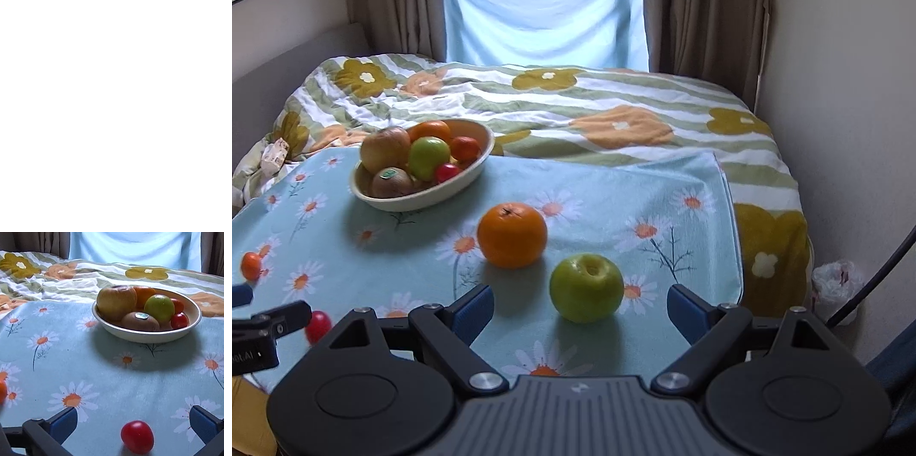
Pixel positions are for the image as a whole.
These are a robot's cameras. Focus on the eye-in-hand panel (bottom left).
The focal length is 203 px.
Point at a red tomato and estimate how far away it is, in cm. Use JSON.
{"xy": [137, 437], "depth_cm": 18.2}
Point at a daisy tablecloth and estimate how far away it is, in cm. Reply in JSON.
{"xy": [88, 365], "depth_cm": 29.0}
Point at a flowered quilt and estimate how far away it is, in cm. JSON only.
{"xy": [110, 278], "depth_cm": 108.9}
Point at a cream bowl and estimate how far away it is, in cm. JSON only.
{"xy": [164, 336], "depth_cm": 29.7}
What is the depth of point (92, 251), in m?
1.544
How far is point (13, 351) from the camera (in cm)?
31.2
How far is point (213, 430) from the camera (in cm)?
10.8
